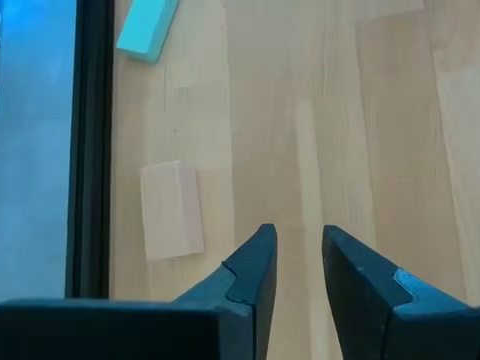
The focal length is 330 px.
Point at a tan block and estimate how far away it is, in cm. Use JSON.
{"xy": [170, 209], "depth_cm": 19.9}
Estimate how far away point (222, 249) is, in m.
0.219
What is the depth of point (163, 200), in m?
0.200
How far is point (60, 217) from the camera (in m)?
0.239
